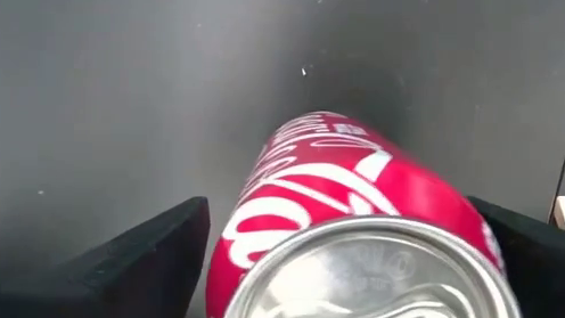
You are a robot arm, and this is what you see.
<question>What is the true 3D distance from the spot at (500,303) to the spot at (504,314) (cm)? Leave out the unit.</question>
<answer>0.2</answer>
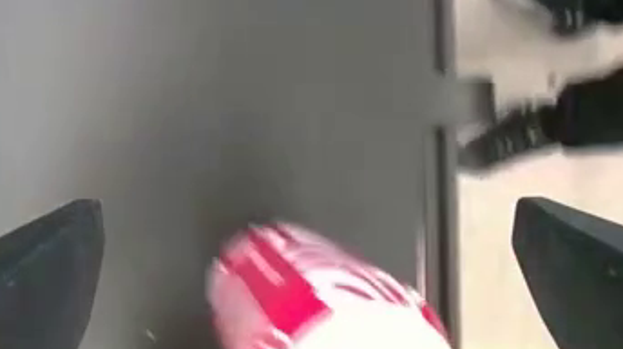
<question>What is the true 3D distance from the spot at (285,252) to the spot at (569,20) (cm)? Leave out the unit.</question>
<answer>118.7</answer>
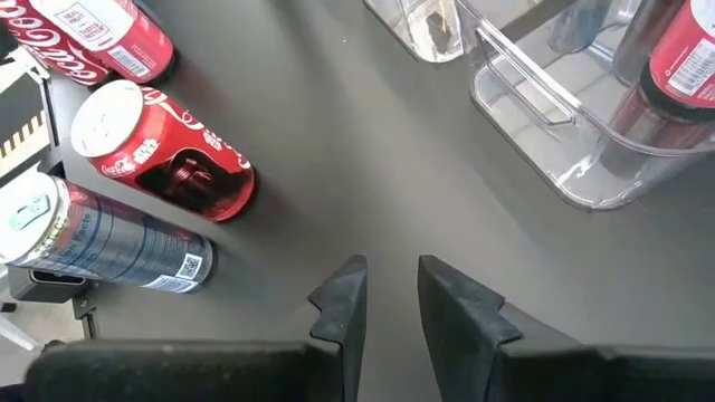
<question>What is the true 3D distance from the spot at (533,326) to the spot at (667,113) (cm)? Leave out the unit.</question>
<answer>26.9</answer>
